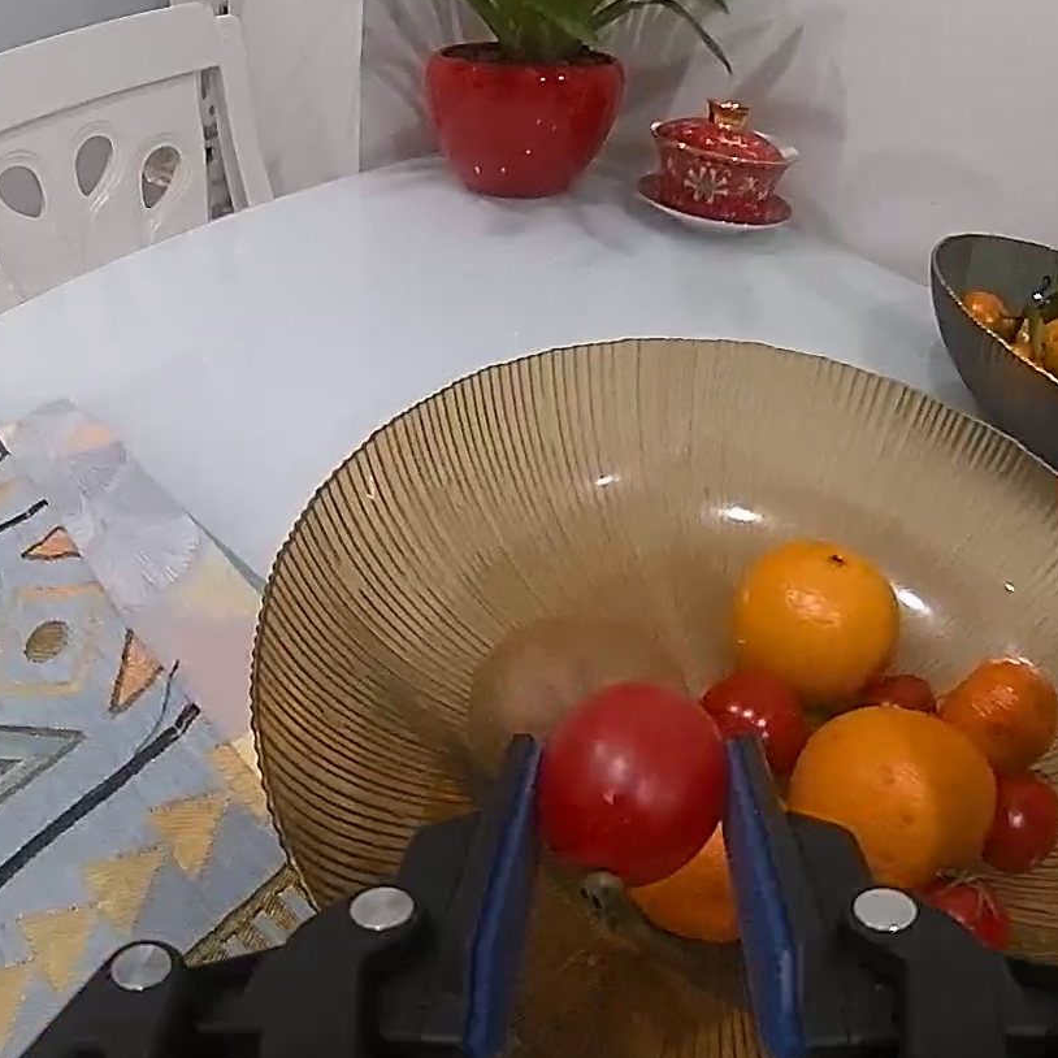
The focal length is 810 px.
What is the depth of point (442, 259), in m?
0.49
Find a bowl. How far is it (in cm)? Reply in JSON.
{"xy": [1022, 397], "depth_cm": 34.8}
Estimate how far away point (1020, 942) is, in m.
0.19
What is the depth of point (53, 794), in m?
0.18
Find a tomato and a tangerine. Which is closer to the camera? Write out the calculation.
Tomato: pixel (632, 772), depth ≈ 10.5 cm
Tangerine: pixel (900, 779), depth ≈ 18.8 cm
Depths: 10.5 < 18.8
Closer: tomato
